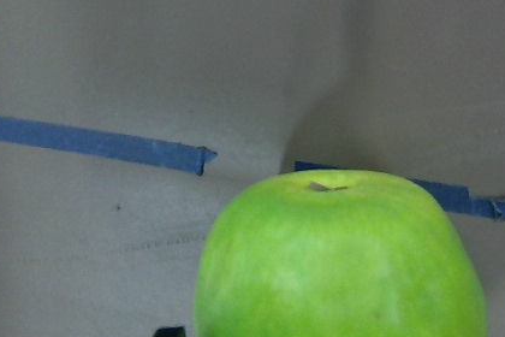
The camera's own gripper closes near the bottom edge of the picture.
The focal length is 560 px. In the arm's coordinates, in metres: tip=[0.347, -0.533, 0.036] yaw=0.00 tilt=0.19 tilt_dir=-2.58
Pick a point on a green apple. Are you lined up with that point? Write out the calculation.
Green apple: at (340, 309)
Spot straight below the gripper: (364, 272)
Gap right in the picture ≈ 0.000 m
Gap up in the picture ≈ 0.026 m (as if seen from straight overhead; perspective puts the point's pixel below the landing spot)
Picture right, in the arm's axes = (cos(yaw), sin(yaw)) = (cos(0.00), sin(0.00)) = (1.000, 0.000)
Picture up, in the arm's axes = (-sin(yaw), cos(yaw)) = (0.000, 1.000)
Move = gap right × picture right + gap up × picture up = 0.000 × (1.000, 0.000) + 0.026 × (0.000, 1.000) = (0.000, 0.026) m
Goal = tip + move = (0.347, -0.533) + (0.000, 0.026) = (0.347, -0.507) m
Distance to move = √(0.000² + 0.026²) = 0.026 m
Lined up (within 0.02 m)? 0.026 ≥ 0.02, so no
